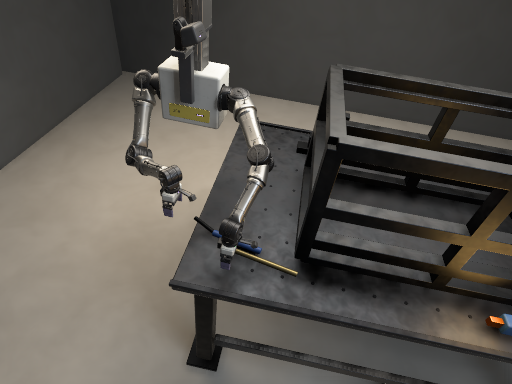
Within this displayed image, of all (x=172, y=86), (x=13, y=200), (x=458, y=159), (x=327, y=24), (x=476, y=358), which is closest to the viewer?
(x=458, y=159)

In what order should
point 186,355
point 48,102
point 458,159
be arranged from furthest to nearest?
point 48,102, point 186,355, point 458,159

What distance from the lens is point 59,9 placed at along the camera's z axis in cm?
322.9

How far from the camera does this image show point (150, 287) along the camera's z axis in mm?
2216

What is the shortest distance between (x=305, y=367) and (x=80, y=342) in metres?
1.328

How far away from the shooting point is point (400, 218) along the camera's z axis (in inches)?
48.05

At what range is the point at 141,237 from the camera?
2.520m

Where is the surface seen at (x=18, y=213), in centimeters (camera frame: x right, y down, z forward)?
(-186.7, 16.9, 256.9)

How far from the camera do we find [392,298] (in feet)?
4.474

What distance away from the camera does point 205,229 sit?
1536mm

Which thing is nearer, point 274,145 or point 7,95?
point 274,145

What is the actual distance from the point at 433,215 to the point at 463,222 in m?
0.158

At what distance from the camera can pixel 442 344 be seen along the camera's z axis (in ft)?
4.006

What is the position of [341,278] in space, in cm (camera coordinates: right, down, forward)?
(36.9, 37.4, 141.1)

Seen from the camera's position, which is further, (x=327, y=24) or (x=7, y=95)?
(x=327, y=24)

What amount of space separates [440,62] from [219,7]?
2.723m

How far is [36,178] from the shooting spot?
2.880m

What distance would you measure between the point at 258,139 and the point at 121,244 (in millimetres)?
1593

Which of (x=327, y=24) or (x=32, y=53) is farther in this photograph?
(x=327, y=24)

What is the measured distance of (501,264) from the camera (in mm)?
1567

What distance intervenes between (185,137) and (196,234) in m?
2.292

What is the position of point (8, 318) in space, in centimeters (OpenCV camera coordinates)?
(-149.0, 76.1, 196.7)

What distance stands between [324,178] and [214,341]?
1.162 meters
